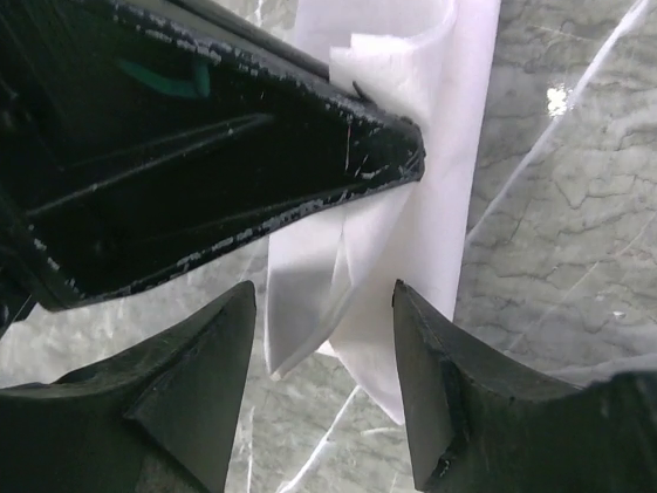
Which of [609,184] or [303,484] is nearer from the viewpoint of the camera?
[609,184]

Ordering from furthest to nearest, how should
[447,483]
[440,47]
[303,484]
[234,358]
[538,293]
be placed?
[303,484] > [538,293] > [234,358] > [440,47] > [447,483]

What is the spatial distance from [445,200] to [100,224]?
0.098 meters

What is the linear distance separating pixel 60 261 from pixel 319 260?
0.219 ft

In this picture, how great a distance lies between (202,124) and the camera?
89 millimetres

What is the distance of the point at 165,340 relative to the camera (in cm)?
9.8

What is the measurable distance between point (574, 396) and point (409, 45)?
75 mm

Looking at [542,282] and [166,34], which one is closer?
[166,34]

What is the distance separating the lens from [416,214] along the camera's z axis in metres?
0.147

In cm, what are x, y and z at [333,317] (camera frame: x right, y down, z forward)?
(0.1, 2.0, 13.2)

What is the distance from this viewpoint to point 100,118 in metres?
0.086

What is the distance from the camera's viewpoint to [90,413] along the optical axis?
5.4 centimetres

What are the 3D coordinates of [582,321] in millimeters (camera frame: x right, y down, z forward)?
(77, 23, 137)

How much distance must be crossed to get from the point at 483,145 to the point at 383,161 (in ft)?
0.200

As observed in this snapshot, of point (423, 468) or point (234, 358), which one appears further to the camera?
point (234, 358)

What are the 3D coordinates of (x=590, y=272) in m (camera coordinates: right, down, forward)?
(0.078, 0.008, 0.134)

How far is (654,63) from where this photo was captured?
11.8 centimetres

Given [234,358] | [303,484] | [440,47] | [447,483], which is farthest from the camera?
[303,484]

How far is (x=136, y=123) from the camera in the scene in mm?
87

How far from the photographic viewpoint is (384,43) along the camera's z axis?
0.091 metres

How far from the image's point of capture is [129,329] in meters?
0.290

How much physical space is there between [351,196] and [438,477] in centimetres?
6.0

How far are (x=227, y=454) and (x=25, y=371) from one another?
1.225 feet
